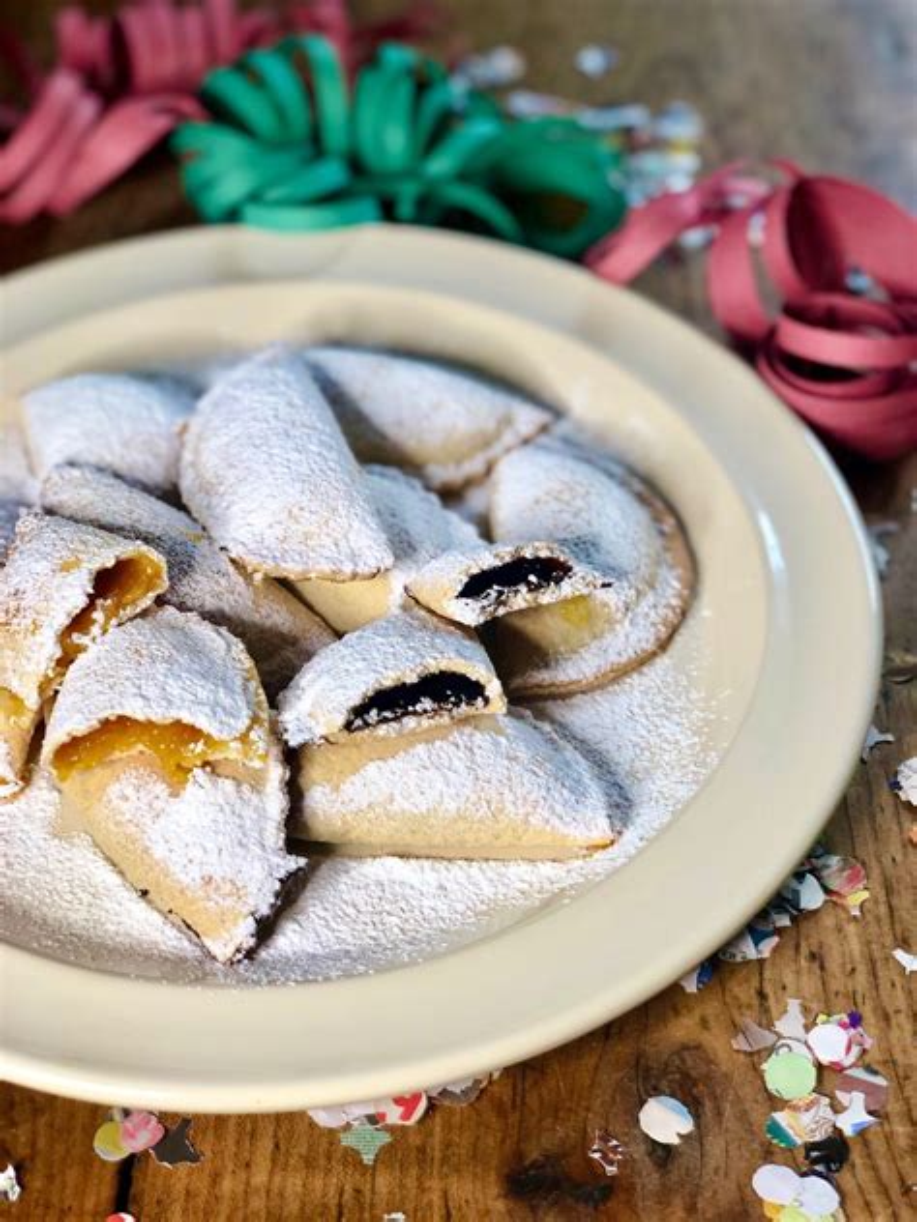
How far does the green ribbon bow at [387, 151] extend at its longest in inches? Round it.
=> 5 inches
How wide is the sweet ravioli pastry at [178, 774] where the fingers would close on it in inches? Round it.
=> 2 inches
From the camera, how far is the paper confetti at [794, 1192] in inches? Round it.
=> 18 inches
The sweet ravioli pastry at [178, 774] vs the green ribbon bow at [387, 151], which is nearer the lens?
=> the sweet ravioli pastry
